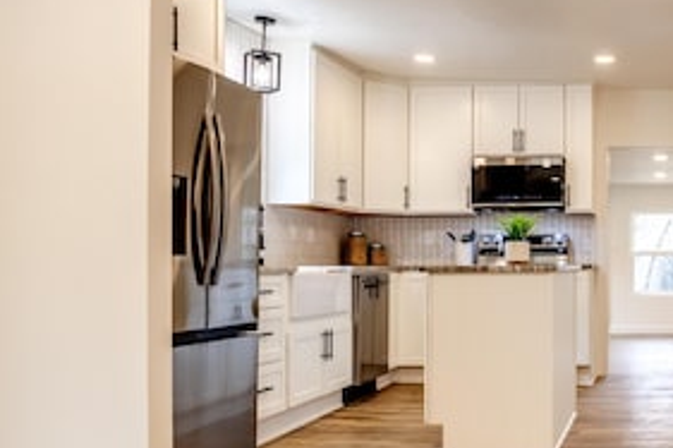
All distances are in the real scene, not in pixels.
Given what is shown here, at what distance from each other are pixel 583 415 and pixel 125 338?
11.7 ft

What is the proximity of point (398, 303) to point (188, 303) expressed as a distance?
379 centimetres

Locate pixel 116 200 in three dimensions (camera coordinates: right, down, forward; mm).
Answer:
(-720, -81, 3256)

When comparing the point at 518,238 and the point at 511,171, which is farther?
the point at 511,171

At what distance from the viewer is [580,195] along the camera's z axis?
7.49 meters

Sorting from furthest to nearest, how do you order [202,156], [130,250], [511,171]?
[511,171], [202,156], [130,250]

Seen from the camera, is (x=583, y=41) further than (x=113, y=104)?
Yes

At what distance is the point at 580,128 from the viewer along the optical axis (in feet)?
24.6

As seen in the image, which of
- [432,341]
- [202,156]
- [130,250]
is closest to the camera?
[130,250]

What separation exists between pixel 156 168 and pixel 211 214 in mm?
654

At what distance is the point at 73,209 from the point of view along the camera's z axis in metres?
3.29

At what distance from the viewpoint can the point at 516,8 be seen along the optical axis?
212 inches

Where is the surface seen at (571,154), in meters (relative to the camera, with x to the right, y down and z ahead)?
(1.91, -0.57, 7.52)

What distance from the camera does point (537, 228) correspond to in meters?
7.86

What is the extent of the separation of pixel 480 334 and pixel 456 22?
209cm

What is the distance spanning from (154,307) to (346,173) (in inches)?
160

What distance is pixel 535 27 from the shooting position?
5817 mm

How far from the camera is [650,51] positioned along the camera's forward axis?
6.34 metres

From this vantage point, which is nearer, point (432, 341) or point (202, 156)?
point (202, 156)

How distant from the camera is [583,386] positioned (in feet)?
23.6

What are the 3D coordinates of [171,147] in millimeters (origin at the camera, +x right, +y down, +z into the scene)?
(-582, -276, 3489)

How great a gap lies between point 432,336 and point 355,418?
147 centimetres

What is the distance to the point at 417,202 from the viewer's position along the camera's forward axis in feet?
25.6
